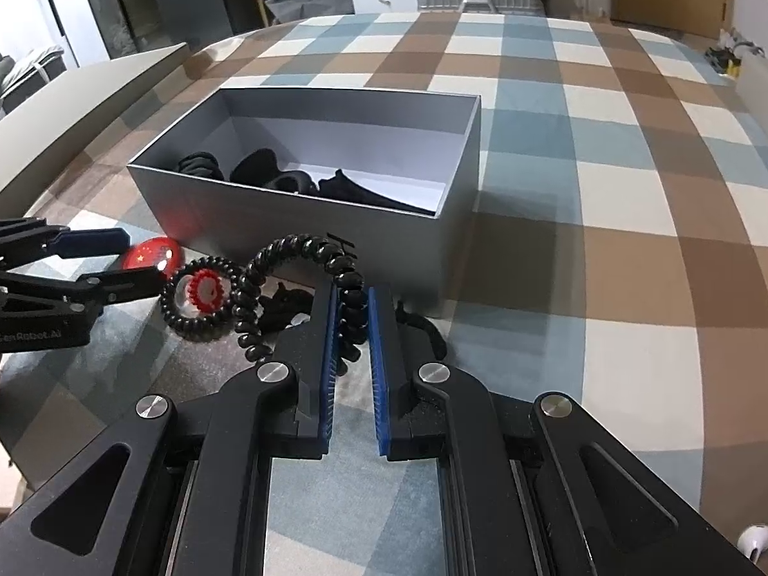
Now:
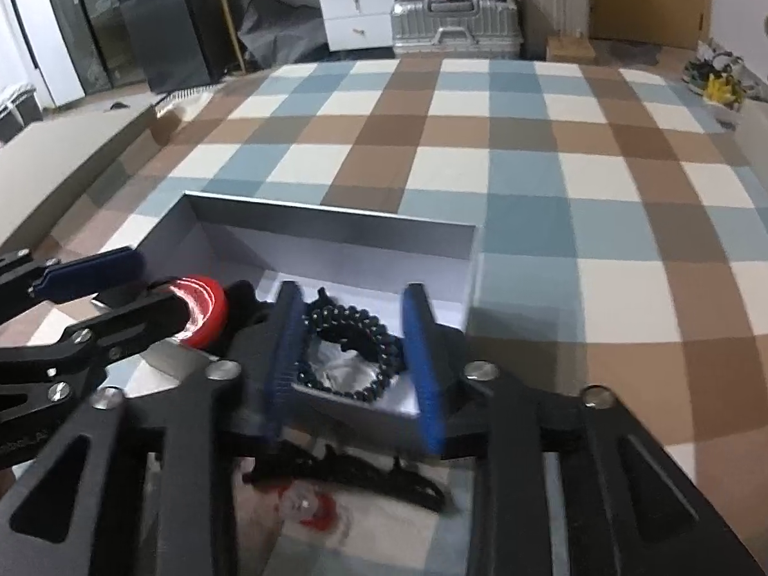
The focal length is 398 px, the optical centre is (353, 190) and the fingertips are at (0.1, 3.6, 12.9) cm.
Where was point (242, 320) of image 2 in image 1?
[263, 181]
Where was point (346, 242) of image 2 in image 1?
[360, 123]
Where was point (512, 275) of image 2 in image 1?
[513, 168]
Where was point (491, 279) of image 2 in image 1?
[493, 170]
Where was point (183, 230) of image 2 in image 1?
[215, 122]
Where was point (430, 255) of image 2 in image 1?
[433, 130]
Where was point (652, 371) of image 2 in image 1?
[651, 257]
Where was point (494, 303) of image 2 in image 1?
[496, 187]
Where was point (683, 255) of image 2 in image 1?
[679, 169]
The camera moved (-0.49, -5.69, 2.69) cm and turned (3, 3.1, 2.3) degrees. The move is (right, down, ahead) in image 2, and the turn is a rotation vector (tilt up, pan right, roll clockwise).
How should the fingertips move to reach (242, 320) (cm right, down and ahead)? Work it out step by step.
In image 1: (263, 181)
Lens distortion: small
With the camera's turn undone = (263, 181) rotated by (-3, -3.1, -2.3) degrees = (240, 206)
Shift in y = 206 - 320 = -114 px
Pixels from centre = 206 - 190 = 16 px
Depth = (focal length · move down - pixels from centre · move ahead) / shift = (398 · (-5.69) - 16 · 2.69) / (-114) = (-2264.62 - 43.04) / (-114) = -2307.66 / (-114) = 20.2 cm
Right of the camera ≈ -6.0 cm
Down from the camera ≈ 7.0 cm
From the fingertips = (right, down, depth) - fingertips = (-6.0, 7.0, 20.2) - (0.1, 3.6, 12.9) = (-6.1, 3.4, 7.3) cm
Would the fingertips close on that exact spot? no
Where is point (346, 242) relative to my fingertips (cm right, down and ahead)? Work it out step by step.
In image 1: (360, 123)
Lens distortion: small
With the camera's turn undone = (360, 123) rotated by (-3, -3.1, -2.3) degrees = (336, 144)
Shift in y = 144 - 242 = -98 px
Pixels from centre = 144 - 190 = -46 px
Depth = (focal length · move down - pixels from centre · move ahead) / shift = (398 · (-5.69) - (-46) · 2.69) / (-98) = (-2264.62 - (-123.74)) / (-98) = -2140.88 / (-98) = 21.8 cm
Right of the camera = (x - centre x) · depth / focal length = (346 - 353) · 21.8 / 398 = -0.4 cm
Down from the camera = (y - centre y) · depth / focal length = (242 - 190) · 21.8 / 398 = 2.8 cm
From the fingertips = (right, down, depth) - fingertips = (-0.4, 2.8, 21.8) - (0.1, 3.6, 12.9) = (-0.5, -0.8, 8.9) cm
Would the fingertips close on that exact spot? no
